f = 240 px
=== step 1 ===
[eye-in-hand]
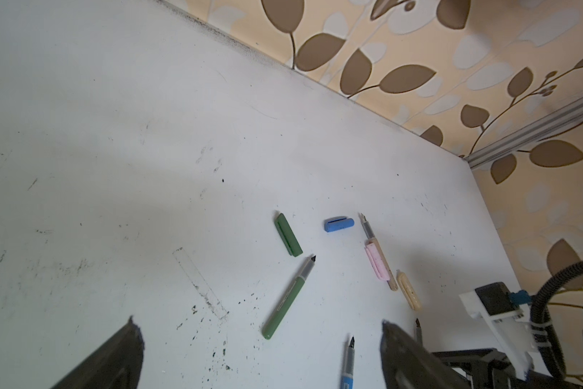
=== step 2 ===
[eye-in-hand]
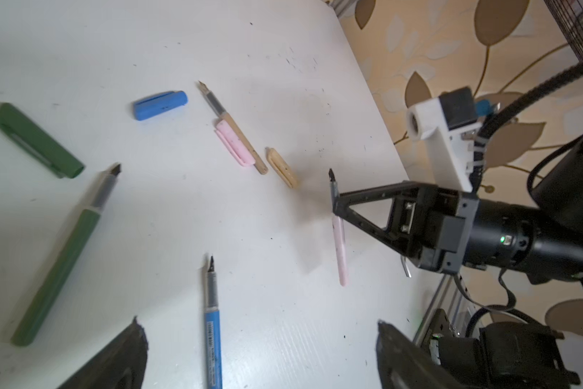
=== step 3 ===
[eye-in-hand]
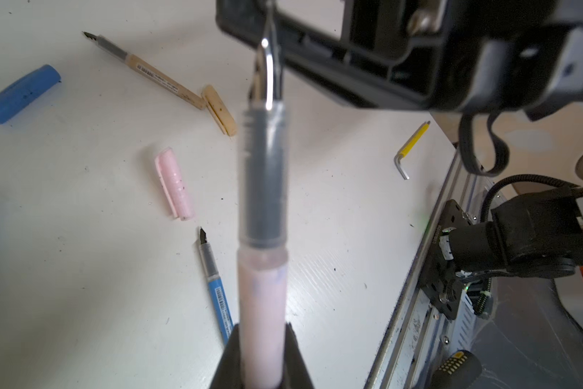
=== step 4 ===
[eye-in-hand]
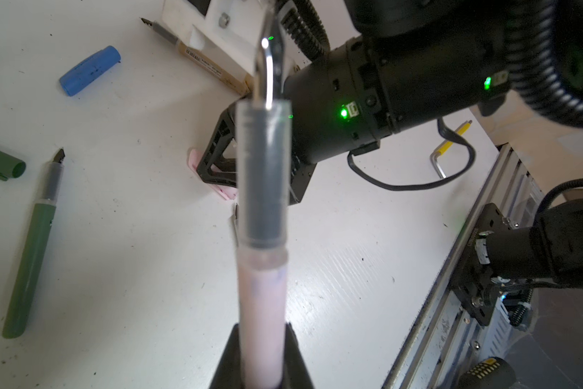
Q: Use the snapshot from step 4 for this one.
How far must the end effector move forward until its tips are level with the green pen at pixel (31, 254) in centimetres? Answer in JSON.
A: {"answer_cm": 6.8}
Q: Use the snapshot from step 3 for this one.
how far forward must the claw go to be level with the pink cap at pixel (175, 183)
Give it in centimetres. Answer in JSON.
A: {"answer_cm": 13.6}
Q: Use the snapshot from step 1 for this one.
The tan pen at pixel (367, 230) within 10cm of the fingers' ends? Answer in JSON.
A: {"answer": false}
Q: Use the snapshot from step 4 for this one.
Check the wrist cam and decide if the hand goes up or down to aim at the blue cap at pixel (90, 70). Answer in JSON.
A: {"answer": "up"}
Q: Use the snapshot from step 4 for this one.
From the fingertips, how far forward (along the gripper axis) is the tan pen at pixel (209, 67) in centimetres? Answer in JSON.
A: {"answer_cm": 23.1}
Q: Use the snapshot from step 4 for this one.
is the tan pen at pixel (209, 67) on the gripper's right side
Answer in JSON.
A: {"answer": false}
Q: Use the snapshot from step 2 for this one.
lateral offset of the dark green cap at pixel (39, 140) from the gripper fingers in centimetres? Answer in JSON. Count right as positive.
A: {"right_cm": -15.1}
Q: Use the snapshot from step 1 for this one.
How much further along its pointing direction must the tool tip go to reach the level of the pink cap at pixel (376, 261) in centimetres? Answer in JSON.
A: {"answer_cm": 24.0}
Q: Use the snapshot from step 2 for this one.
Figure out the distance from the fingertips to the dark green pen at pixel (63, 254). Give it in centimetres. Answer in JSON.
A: {"answer_cm": 14.2}
